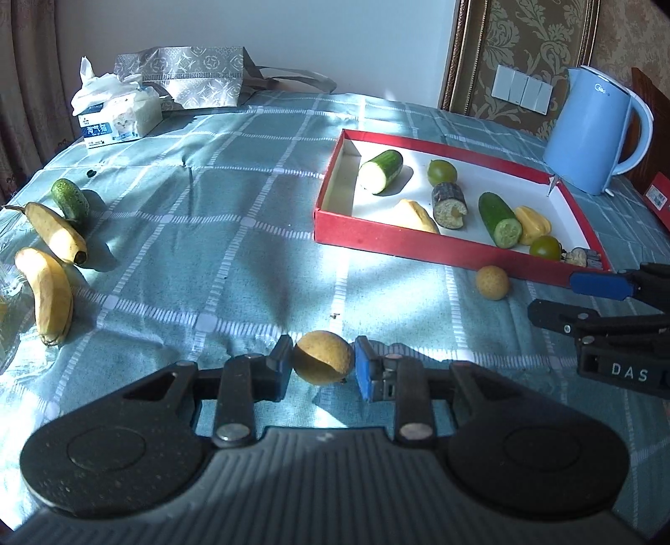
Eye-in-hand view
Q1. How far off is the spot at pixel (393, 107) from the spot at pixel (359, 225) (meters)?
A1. ~0.448 meters.

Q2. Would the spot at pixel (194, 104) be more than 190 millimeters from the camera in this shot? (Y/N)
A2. Y.

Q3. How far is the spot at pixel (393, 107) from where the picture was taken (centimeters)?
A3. ~56.3 centimeters.

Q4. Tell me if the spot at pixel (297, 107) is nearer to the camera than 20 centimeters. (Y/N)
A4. N.

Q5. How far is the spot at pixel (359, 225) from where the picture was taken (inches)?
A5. ~9.5 inches.

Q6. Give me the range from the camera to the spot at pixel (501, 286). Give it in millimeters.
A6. ~217 millimeters.

